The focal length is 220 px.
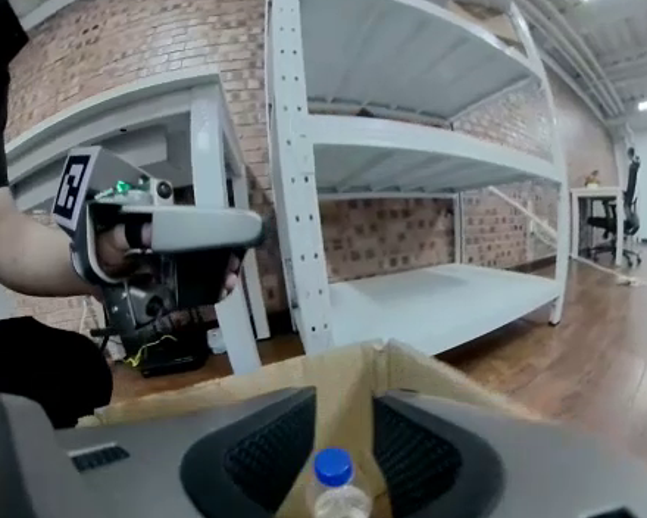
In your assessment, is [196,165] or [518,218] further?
[518,218]

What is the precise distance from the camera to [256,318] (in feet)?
2.881

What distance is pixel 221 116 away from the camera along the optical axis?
0.371 metres

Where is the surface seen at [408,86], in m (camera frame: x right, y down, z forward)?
(0.348, -0.753, 0.797)

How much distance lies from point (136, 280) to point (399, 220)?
3.547 ft

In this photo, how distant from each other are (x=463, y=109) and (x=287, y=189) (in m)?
1.221

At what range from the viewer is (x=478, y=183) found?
768mm

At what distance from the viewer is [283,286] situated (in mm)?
963

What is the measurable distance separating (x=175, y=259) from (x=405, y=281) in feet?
2.886

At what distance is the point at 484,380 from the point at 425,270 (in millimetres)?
658

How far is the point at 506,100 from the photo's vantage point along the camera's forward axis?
46.66 inches

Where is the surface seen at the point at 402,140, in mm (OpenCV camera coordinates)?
(139, -217, 367)

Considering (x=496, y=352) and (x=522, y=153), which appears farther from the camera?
(x=496, y=352)

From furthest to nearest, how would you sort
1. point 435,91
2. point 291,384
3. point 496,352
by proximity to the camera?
1. point 435,91
2. point 496,352
3. point 291,384

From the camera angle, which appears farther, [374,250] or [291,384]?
[374,250]

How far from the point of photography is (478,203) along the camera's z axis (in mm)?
1195

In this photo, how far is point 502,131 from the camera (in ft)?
3.897

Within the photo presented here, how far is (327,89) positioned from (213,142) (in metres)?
0.746

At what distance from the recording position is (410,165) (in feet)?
1.696

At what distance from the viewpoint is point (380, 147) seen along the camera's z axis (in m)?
0.367

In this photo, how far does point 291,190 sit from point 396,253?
86.1 centimetres

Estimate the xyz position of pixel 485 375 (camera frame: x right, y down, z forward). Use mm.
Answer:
(474, 335, 498)

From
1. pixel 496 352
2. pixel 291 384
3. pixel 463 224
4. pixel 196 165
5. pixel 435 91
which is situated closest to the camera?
pixel 291 384
